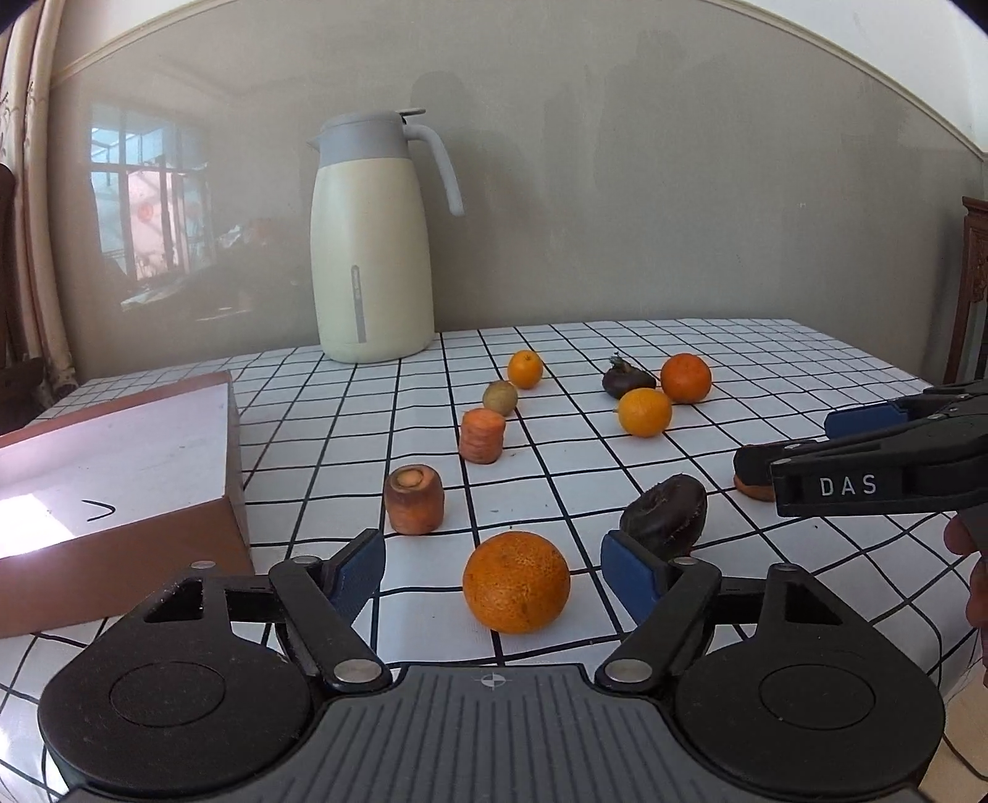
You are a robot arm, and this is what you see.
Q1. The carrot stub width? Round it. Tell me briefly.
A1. Around 3 cm across.

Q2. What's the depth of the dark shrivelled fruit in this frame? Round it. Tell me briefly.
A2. I'd say 18 cm.

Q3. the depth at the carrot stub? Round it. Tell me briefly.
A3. Roughly 21 cm.

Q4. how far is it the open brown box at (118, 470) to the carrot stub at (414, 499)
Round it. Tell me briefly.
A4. The distance is about 26 cm.

